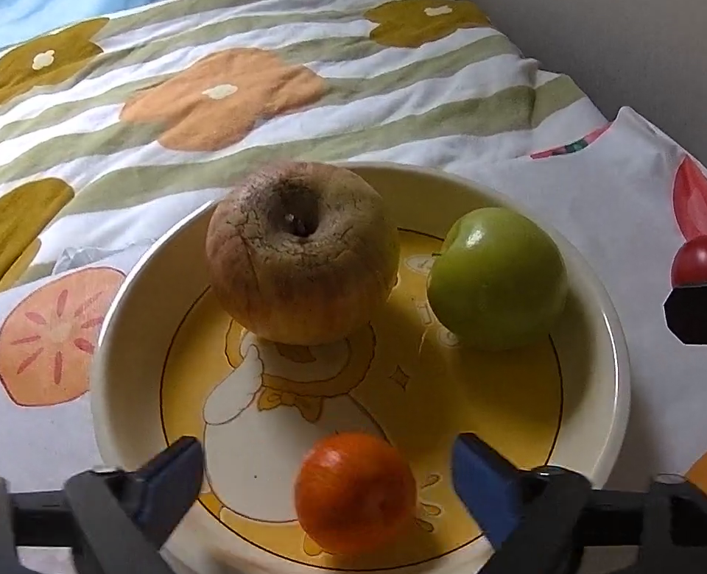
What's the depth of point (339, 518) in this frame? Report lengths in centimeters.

14.9 cm.

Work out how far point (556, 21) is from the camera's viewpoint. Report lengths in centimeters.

90.6 cm.

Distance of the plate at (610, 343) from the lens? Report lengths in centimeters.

19.1 cm.

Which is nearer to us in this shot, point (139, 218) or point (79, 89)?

Point (139, 218).

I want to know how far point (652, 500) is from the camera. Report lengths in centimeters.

8.5 cm.

